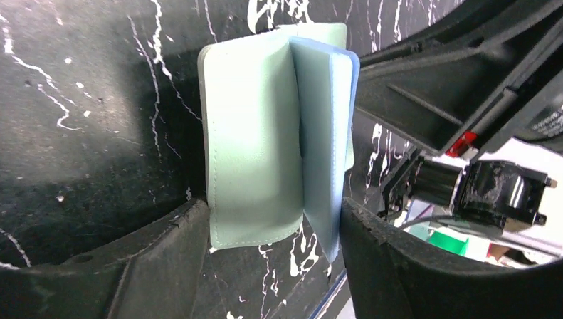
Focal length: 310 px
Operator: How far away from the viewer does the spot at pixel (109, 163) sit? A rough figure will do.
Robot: 110 mm
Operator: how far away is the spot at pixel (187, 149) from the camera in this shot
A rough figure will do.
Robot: 136 mm
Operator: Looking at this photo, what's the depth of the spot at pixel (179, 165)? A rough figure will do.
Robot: 134 mm
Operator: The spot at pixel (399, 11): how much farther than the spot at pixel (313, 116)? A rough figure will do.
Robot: 164 mm
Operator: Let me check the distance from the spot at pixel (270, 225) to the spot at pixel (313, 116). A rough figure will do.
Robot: 56 mm
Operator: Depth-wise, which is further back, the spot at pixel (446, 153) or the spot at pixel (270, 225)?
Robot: the spot at pixel (446, 153)
